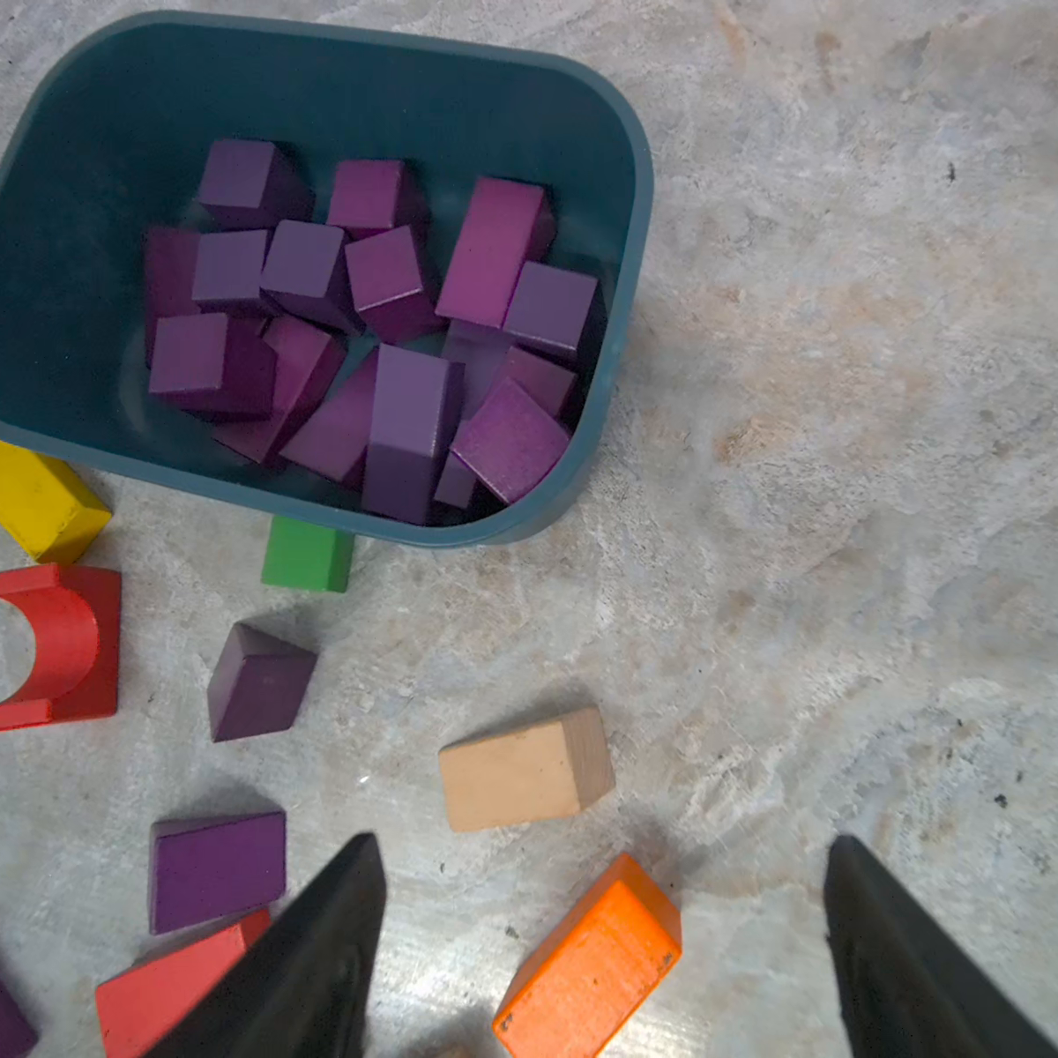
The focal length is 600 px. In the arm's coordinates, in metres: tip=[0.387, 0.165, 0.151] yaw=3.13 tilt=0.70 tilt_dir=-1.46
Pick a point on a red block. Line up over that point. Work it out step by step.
Red block: at (64, 597)
Spot straight below the gripper: (653, 760)
Offset right in the image ≈ -0.237 m
Offset up in the image ≈ 0.055 m
Image right, in the arm's axes = (cos(yaw), sin(yaw)) = (cos(3.13), sin(3.13)) = (-1.000, 0.012)
Image up, in the arm's axes = (-sin(yaw), cos(yaw)) = (-0.012, -1.000)
Move = offset right · image right + offset up · image up = -0.237 · (-1.000, 0.012) + 0.055 · (-0.012, -1.000) = (0.236, -0.058) m
New position = tip + move = (0.387, 0.165) + (0.236, -0.058) = (0.623, 0.107) m
Distance to move = √(0.236² + (-0.058)²) = 0.243 m
Already lined up (within 0.02 m)? 0.243 ≥ 0.02, so no
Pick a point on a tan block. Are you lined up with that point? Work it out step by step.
Tan block: at (534, 773)
Spot straight below the gripper: (653, 760)
Offset right in the image ≈ -0.041 m
Offset up in the image ≈ -0.003 m
Image right, in the arm's axes = (cos(yaw), sin(yaw)) = (cos(3.13), sin(3.13)) = (-1.000, 0.012)
Image up, in the arm's axes = (-sin(yaw), cos(yaw)) = (-0.012, -1.000)
Move = offset right · image right + offset up · image up = -0.041 · (-1.000, 0.012) + (-0.003) · (-0.012, -1.000) = (0.041, 0.003) m
New position = tip + move = (0.387, 0.165) + (0.041, 0.003) = (0.428, 0.168) m
Distance to move = √(0.041² + 0.003²) = 0.041 m
Lined up (within 0.02 m)? 0.041 ≥ 0.02, so no
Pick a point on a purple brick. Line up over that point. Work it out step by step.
Purple brick: at (217, 861)
Spot straight below the gripper: (653, 760)
Offset right in the image ≈ -0.163 m
Offset up in the image ≈ -0.037 m
Image right, in the arm's axes = (cos(yaw), sin(yaw)) = (cos(3.13), sin(3.13)) = (-1.000, 0.012)
Image up, in the arm's axes = (-sin(yaw), cos(yaw)) = (-0.012, -1.000)
Move = offset right · image right + offset up · image up = -0.163 · (-1.000, 0.012) + (-0.037) · (-0.012, -1.000) = (0.163, 0.035) m
New position = tip + move = (0.387, 0.165) + (0.163, 0.035) = (0.550, 0.200) m
Distance to move = √(0.163² + 0.035²) = 0.167 m
Already lined up (within 0.02 m)? 0.167 ≥ 0.02, so no
